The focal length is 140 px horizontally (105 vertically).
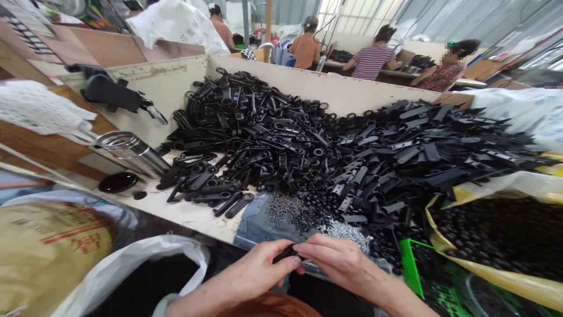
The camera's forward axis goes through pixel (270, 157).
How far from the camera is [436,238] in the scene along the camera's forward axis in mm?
311

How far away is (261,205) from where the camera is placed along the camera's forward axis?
37.8cm

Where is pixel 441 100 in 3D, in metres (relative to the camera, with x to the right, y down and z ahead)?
(0.490, -0.216, 0.397)

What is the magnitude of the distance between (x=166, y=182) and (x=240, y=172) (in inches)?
7.94

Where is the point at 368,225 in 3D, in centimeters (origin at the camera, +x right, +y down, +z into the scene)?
(24.6, 22.9, 35.1)

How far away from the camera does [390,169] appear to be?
1.279 feet

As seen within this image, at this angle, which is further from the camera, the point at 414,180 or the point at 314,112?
the point at 314,112

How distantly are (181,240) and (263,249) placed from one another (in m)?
0.266

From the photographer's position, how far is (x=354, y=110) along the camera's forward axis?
0.494 metres

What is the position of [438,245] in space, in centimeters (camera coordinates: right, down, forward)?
(36.8, 25.7, 30.5)

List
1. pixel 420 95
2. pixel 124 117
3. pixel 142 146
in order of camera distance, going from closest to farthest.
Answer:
pixel 142 146, pixel 124 117, pixel 420 95

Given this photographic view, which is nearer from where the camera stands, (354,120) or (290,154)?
(290,154)

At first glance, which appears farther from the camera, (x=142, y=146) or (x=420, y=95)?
(x=420, y=95)

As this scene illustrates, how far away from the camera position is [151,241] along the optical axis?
331 millimetres

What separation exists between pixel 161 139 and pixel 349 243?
0.610m

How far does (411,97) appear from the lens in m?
0.404

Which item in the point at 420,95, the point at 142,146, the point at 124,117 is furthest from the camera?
the point at 420,95

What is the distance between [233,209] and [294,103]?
1.603 ft

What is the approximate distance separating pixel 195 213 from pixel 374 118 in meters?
0.667

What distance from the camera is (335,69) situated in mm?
2577

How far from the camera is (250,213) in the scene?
14.11 inches

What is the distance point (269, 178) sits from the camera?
43.8 centimetres

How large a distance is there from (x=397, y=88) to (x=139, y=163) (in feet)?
2.471
